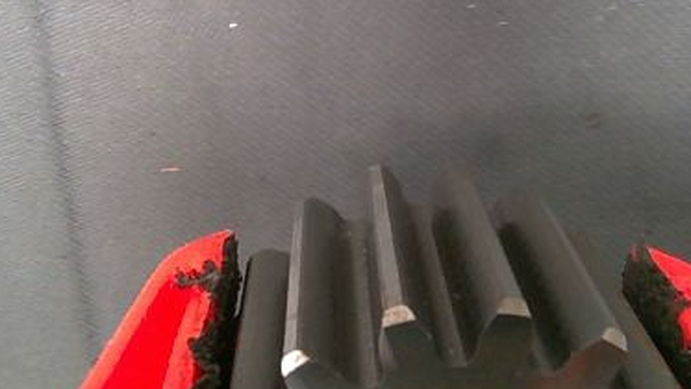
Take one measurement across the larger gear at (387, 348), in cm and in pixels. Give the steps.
Real size ≈ 4.2 cm
Edge pixels: (238, 348), (653, 348)
Size in the image = 653 − 238 = 415 px
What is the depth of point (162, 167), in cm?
12.9
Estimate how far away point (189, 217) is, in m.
0.132
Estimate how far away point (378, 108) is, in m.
0.125
